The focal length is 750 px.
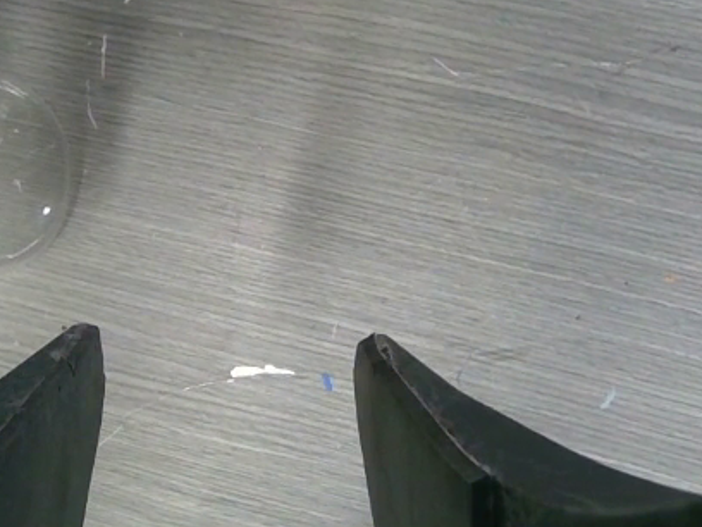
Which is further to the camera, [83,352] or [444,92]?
[444,92]

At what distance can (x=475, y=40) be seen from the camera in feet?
0.980

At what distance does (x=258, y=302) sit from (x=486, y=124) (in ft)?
0.383

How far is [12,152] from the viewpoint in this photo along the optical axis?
0.304 m

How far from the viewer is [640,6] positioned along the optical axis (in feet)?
0.976

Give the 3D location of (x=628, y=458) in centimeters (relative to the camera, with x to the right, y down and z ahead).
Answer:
(11.3, 8.1, 32.6)

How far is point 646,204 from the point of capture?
31.0 cm

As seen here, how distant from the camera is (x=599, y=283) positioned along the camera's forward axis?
0.315m

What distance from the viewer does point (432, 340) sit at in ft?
1.045

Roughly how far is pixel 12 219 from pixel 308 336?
139mm

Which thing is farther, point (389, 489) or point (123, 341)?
point (123, 341)

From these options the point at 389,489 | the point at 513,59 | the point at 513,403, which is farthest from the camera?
the point at 513,403

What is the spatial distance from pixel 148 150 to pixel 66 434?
8.33 inches

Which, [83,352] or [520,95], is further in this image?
[520,95]

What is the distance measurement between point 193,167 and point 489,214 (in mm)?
122

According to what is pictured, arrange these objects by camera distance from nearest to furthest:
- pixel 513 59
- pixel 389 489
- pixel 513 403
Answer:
pixel 389 489
pixel 513 59
pixel 513 403

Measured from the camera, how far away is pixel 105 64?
0.980 feet

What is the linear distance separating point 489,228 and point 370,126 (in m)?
0.063

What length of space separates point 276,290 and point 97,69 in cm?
11.9

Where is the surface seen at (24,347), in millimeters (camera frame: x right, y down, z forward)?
(-147, 38, 318)

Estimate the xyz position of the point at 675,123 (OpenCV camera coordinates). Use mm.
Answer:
(123, -54, 305)

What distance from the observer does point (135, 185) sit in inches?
12.08

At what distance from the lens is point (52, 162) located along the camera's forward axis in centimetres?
30.5
